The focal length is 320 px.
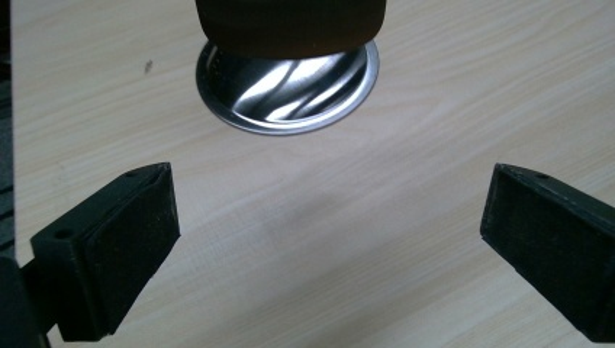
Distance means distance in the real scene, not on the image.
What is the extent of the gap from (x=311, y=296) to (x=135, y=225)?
124mm

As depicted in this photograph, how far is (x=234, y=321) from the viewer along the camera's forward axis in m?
0.171

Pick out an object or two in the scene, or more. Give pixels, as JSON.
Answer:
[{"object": "dark utensil bowl", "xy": [290, 25]}]

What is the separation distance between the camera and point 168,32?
285mm

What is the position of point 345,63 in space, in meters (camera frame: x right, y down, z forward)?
(0.030, -0.086, 0.243)

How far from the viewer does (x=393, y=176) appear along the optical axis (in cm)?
20.6

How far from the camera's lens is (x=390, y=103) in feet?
0.766

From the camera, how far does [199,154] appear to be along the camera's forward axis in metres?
0.222

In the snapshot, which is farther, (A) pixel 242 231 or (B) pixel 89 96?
(B) pixel 89 96

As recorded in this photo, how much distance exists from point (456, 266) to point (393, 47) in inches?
7.01

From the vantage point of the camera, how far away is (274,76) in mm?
240

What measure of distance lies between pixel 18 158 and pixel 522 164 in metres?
0.355

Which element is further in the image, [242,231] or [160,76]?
[160,76]

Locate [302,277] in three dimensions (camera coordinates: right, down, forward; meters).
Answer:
(-0.003, 0.059, 0.180)

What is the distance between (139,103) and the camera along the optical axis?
24.7cm

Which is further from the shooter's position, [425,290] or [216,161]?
[216,161]

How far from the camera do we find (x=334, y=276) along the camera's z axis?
0.179 m

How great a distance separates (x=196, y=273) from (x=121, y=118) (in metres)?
0.141
